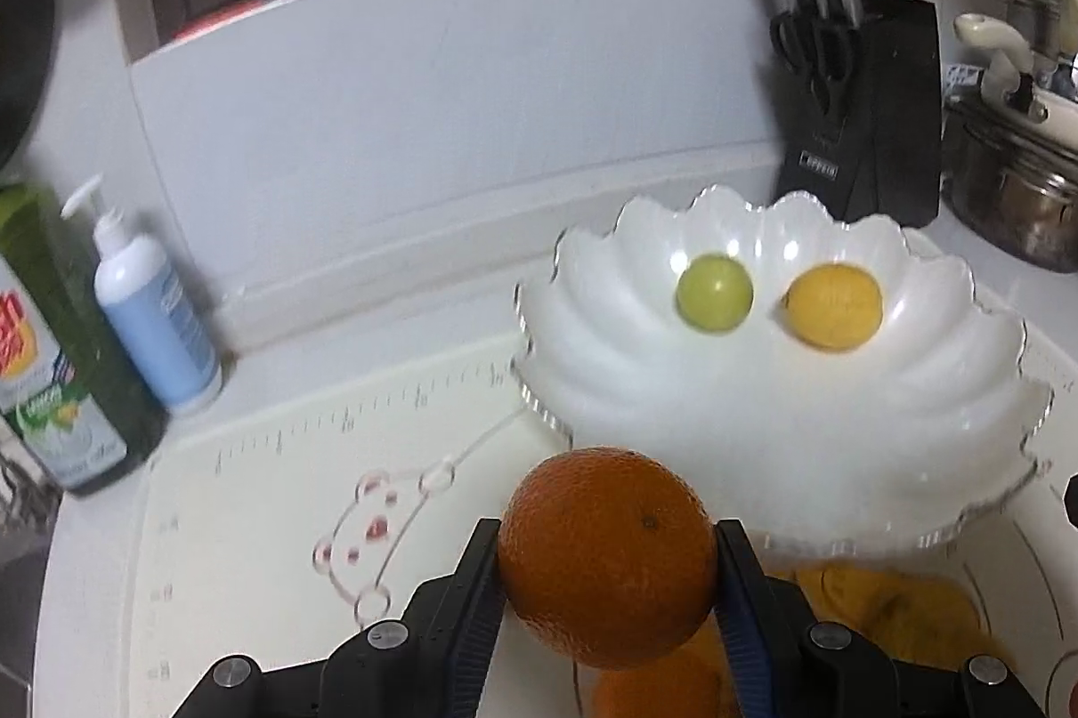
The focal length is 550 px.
Q: The orange seen at (606,542) width in m? Return JSON.
A: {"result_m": 0.042}
Q: closer one? the white scalloped bowl / the orange seen at (606,542)
Return JSON.
A: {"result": "orange"}
